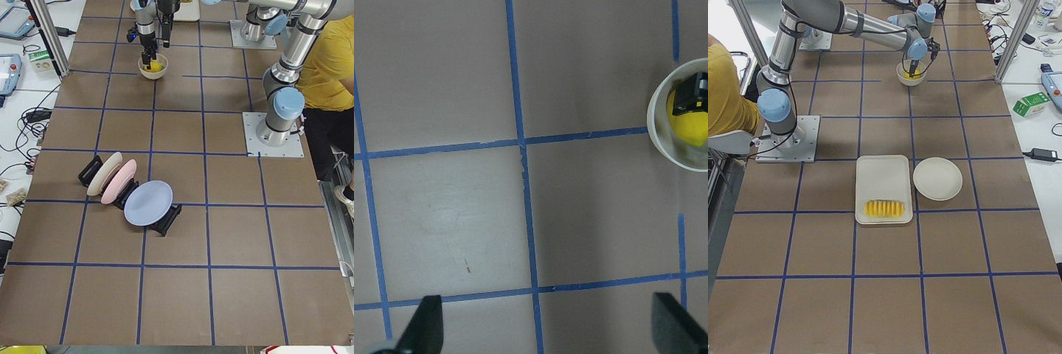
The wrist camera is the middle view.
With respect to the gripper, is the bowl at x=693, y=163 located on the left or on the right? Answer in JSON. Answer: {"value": "right"}
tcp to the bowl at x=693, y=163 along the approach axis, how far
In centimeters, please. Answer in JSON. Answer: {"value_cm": 33.5}
